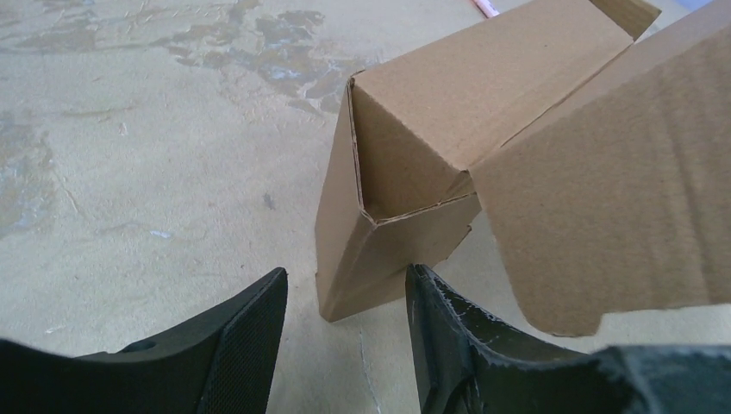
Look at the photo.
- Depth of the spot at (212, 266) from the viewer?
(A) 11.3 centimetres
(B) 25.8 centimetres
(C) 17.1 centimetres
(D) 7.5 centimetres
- (C) 17.1 centimetres
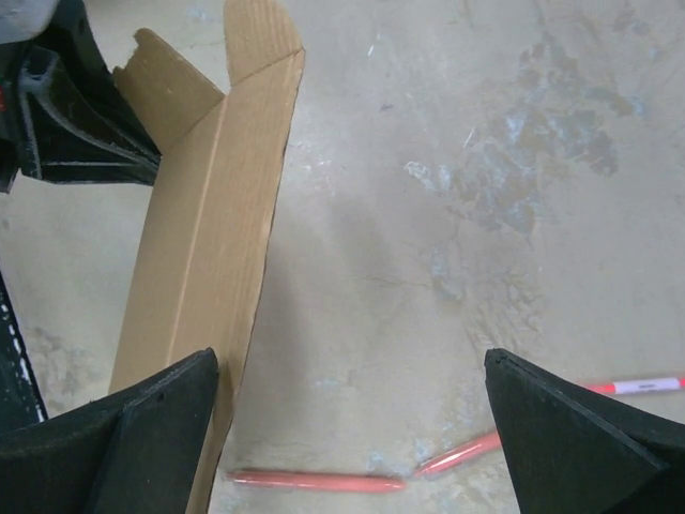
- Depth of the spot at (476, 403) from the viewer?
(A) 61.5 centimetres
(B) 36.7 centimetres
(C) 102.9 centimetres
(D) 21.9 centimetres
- (B) 36.7 centimetres
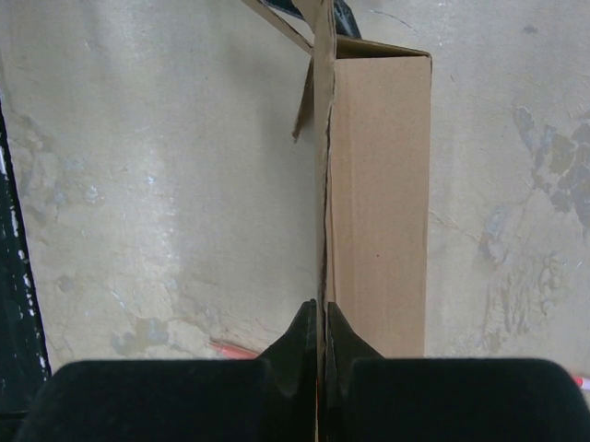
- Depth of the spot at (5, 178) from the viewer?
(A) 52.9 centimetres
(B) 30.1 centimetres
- (B) 30.1 centimetres
